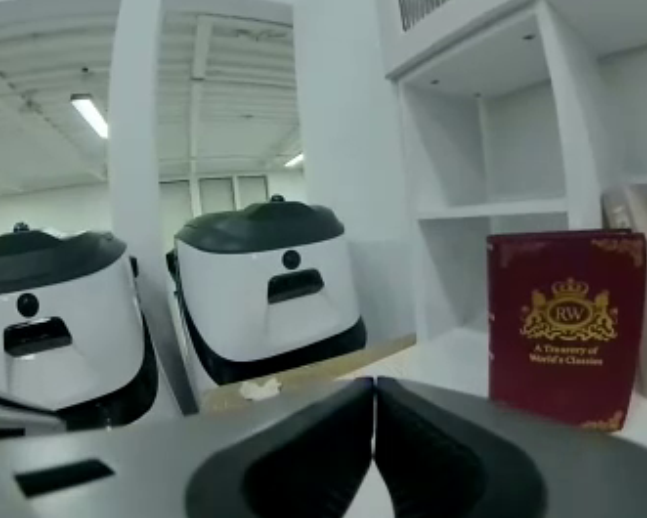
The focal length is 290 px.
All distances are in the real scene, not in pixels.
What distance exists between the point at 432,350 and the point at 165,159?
5.587 metres

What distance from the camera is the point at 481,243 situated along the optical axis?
576 millimetres

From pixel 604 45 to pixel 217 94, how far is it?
357.8 cm

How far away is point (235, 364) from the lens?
2.598ft

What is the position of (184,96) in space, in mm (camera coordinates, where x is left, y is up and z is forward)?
(1639, 1789, 2990)

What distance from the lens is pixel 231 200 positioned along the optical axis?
5.295 m

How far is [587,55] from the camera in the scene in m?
0.262

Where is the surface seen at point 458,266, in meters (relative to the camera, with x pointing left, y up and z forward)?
(-0.267, -0.019, 0.548)

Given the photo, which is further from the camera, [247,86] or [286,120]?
[286,120]

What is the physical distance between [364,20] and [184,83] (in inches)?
102.48

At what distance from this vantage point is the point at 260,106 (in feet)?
11.543

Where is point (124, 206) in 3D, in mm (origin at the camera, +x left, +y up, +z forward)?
(961, 231, 1304)

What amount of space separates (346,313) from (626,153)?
0.846m

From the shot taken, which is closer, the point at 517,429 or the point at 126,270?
the point at 517,429

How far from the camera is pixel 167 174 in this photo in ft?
15.496

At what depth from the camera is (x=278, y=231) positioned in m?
0.830

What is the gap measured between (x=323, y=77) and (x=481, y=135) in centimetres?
100.2

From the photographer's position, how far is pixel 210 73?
2.531 m

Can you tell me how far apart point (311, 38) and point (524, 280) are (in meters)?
1.631

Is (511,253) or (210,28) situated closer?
(511,253)

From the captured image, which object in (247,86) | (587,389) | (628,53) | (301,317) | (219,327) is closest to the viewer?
(587,389)

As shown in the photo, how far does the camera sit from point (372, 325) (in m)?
1.236

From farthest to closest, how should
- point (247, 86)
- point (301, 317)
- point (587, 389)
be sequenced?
point (247, 86)
point (301, 317)
point (587, 389)
